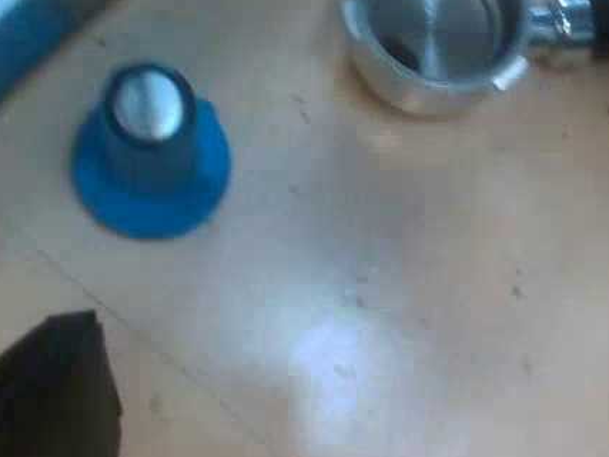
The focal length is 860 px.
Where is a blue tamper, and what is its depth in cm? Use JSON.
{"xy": [151, 164], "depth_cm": 23.8}
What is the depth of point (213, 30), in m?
0.309
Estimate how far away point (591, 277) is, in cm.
31.5
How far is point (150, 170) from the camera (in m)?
0.243
